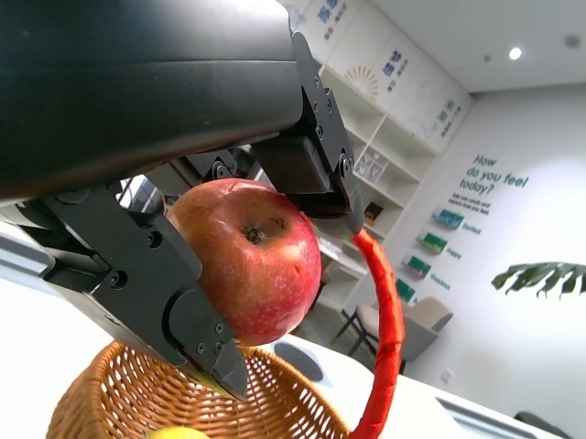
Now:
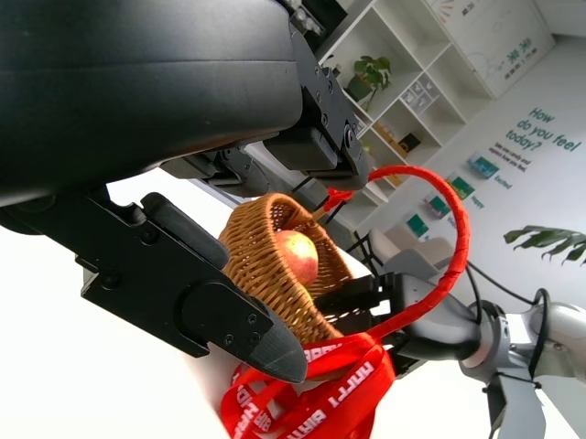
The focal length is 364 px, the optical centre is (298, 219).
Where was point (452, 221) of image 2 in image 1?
[436, 278]
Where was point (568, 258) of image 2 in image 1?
[563, 291]
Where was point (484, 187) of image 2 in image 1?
[456, 238]
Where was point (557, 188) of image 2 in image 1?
[523, 224]
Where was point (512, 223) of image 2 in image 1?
[492, 268]
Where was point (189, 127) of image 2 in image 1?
on the gripper
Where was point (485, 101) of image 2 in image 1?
[431, 159]
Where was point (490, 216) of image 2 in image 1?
[469, 265]
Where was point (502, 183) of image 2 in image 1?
[471, 230]
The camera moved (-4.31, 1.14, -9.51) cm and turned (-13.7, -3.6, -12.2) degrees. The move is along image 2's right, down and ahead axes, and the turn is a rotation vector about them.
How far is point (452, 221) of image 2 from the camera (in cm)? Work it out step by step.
Match in image 1: (436, 278)
Lens distortion: small
Without the rotation = (436, 278) rotated by (13.7, 3.6, 12.2) degrees = (453, 222)
Disparity in x = 453 − 452 = 1 px, too small to triangulate
Estimated depth ≈ 330.4 cm
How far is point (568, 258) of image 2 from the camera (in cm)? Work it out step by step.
Match in image 1: (563, 291)
Lens distortion: small
Without the rotation = (563, 291) rotated by (13.7, 3.6, 12.2) degrees = (576, 262)
Disparity in x = 576 − 568 = 8 px, too small to triangulate
Estimated depth ≈ 154.8 cm
